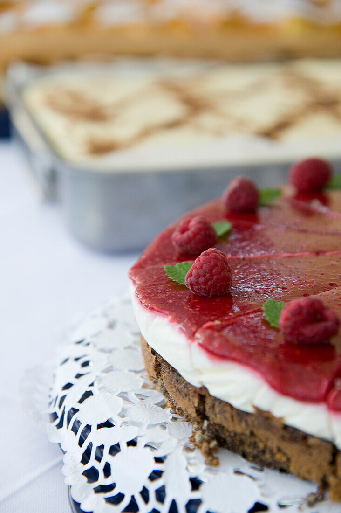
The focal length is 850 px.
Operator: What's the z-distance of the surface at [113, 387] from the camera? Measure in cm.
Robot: Roughly 37.4 centimetres from the viewpoint.
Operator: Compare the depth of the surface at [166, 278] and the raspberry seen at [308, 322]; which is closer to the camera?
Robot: That's the raspberry seen at [308, 322].
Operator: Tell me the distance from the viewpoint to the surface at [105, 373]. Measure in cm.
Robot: About 38.5 centimetres.
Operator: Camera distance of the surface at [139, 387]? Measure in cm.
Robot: The camera is 37.6 centimetres from the surface at [139, 387].
